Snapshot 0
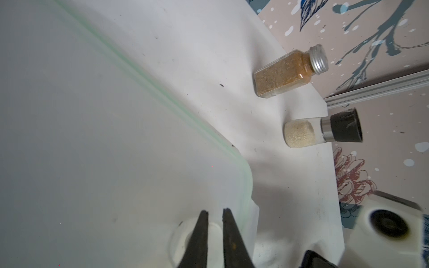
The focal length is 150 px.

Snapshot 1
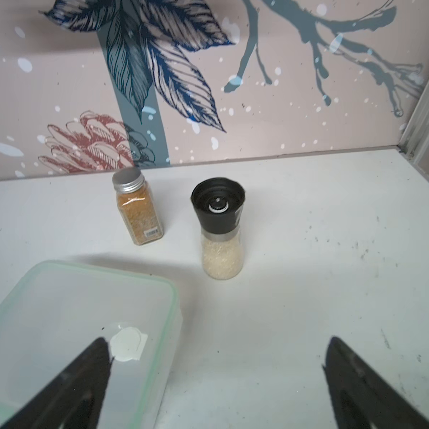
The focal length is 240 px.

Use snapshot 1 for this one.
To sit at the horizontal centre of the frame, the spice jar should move right.
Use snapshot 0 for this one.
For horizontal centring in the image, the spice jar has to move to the left.
